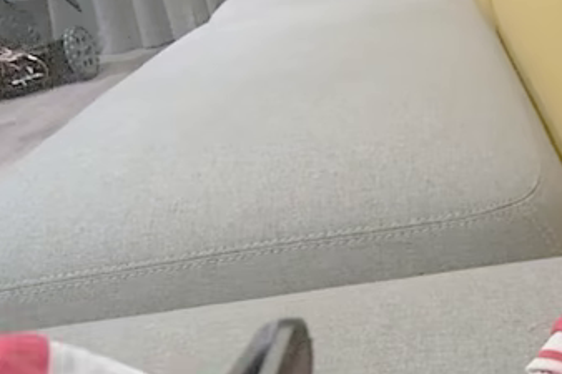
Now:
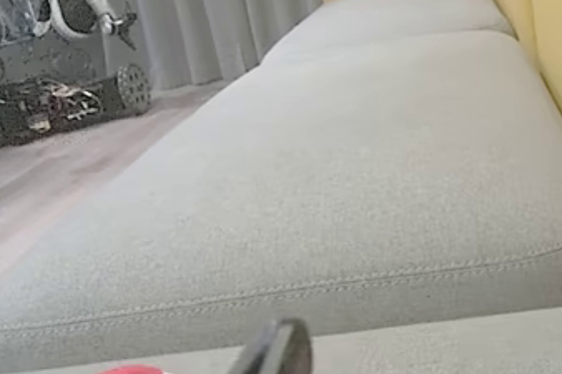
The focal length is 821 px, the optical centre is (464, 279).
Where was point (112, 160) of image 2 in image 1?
[57, 126]
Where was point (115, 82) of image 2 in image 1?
[61, 45]
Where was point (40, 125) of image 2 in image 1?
out of view
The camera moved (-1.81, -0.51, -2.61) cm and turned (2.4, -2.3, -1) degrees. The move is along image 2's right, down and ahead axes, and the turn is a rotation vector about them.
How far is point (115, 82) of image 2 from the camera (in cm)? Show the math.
Same point in image 1: (61, 45)
Lens distortion: small
With the camera's turn undone = (61, 45) rotated by (-2.4, 2.3, 1) degrees = (109, 79)
Shift in x = 109 - 115 = -6 px, too small to triangulate
Depth by eye: about 322.5 cm
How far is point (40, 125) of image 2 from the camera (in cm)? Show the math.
Same point in image 1: out of view, so can't triangulate
Depth by eye: about 313.7 cm
